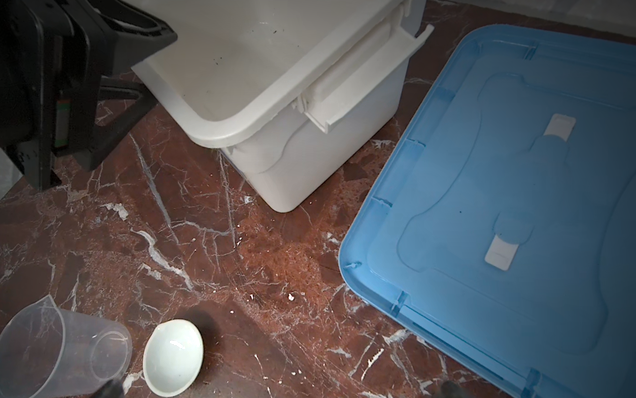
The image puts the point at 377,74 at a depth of twenty-four centimetres.
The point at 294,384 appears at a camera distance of twenty-seven centimetres.
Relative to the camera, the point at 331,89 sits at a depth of twenty-three centimetres.
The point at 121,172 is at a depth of forty-one centimetres.
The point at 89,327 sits twenty-six centimetres from the camera.
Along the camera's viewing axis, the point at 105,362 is twenty-seven centimetres out.
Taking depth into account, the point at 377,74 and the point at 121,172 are thirty-eight centimetres apart.
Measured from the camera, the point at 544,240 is thirty centimetres away.
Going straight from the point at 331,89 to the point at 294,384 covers twenty-four centimetres.
